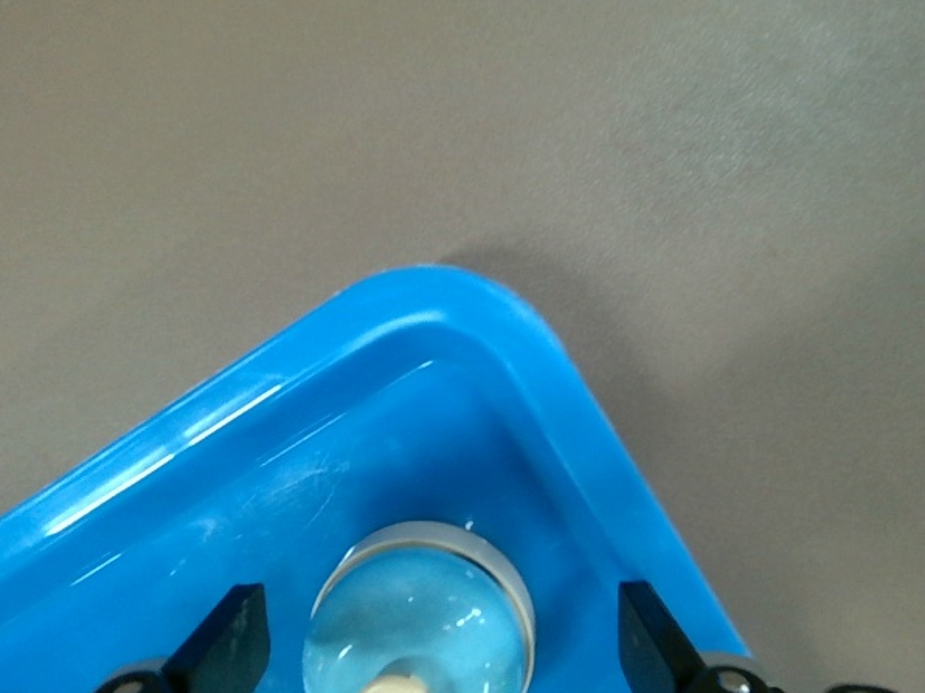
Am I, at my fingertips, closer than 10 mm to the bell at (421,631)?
nope
